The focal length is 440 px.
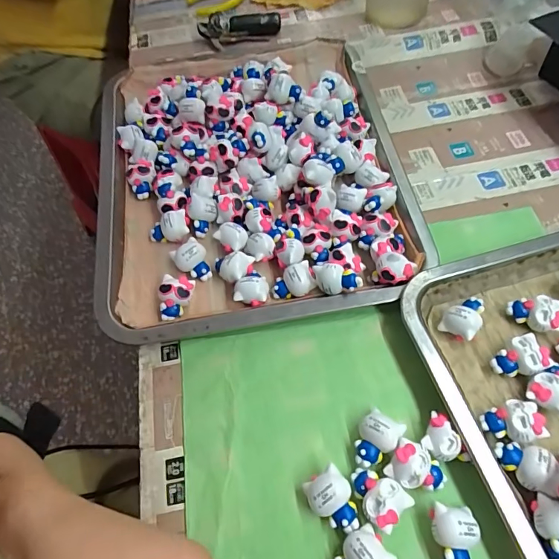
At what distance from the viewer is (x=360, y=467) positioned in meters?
0.26

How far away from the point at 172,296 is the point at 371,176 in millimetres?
193

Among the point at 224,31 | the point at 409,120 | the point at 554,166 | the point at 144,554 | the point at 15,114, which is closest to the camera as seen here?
the point at 144,554

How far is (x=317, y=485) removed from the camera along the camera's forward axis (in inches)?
9.90

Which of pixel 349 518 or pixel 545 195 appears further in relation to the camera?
pixel 545 195

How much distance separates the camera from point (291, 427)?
0.29 m

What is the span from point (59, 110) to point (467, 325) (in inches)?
32.22

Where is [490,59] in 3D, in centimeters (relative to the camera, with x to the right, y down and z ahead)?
(22.8, -23.8, 47.3)

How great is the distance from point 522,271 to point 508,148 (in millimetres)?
147

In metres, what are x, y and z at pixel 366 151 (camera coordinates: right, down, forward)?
(0.076, -0.112, 0.382)

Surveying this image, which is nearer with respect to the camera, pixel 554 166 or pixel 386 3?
pixel 554 166

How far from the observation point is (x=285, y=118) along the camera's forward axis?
39.7 centimetres

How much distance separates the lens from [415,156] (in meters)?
0.41

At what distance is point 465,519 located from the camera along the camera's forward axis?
0.24 m

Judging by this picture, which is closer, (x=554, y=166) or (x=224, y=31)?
(x=554, y=166)

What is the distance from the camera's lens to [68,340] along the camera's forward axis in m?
1.21

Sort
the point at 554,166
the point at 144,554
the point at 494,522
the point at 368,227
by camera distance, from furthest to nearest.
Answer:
the point at 554,166, the point at 368,227, the point at 494,522, the point at 144,554

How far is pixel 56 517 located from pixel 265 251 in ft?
0.71

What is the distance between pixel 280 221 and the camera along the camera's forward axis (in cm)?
36.1

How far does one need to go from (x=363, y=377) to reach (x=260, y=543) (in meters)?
0.12

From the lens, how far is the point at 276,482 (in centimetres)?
27.2

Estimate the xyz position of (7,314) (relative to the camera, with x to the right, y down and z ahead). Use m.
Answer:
(-0.795, 0.103, 1.273)

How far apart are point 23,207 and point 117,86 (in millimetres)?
1320
